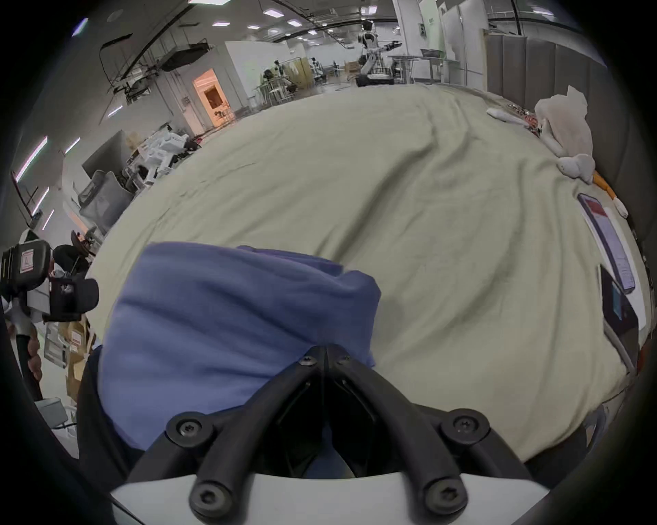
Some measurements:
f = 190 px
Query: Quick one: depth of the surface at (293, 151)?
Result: ~24.3 centimetres
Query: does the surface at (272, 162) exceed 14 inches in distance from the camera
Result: No
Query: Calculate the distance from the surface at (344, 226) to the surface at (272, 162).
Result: ~17.5 centimetres
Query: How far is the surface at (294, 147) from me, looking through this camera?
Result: ~25.3 centimetres
